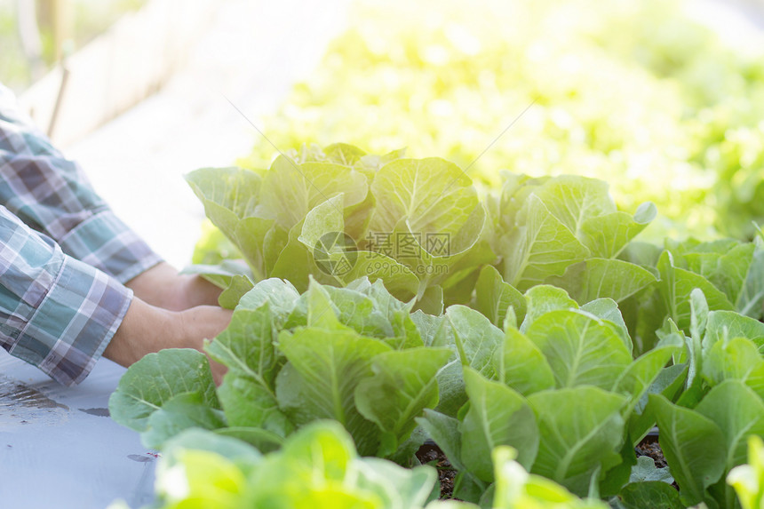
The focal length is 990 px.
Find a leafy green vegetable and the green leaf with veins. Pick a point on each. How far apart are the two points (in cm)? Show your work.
Leafy green vegetable: at (302, 372), depth ≈ 75.4 cm
Green leaf with veins: at (327, 379), depth ≈ 75.2 cm
Gap across the image ≈ 2.0 cm
Depth gap = 75.4 - 75.2 = 0.2 cm
Total distance = √(gap across the image² + depth gap²) = √(2.0² + 0.2²) = 2.0 cm
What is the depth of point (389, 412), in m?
0.781
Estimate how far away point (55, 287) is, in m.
0.949
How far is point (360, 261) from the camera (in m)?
0.903
